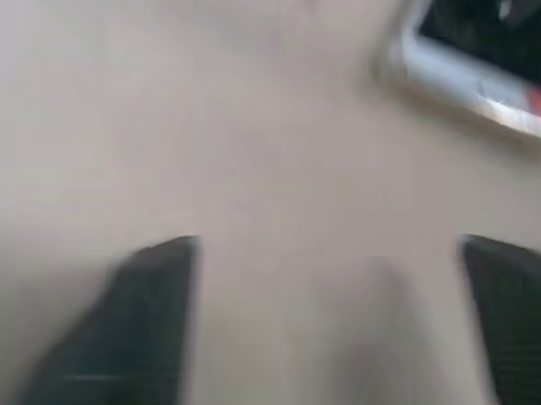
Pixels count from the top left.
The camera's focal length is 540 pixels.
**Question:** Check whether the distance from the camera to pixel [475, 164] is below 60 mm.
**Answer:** nope

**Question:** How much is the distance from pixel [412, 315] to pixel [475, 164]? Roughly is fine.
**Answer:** about 59 mm

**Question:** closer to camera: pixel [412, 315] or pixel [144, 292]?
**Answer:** pixel [144, 292]

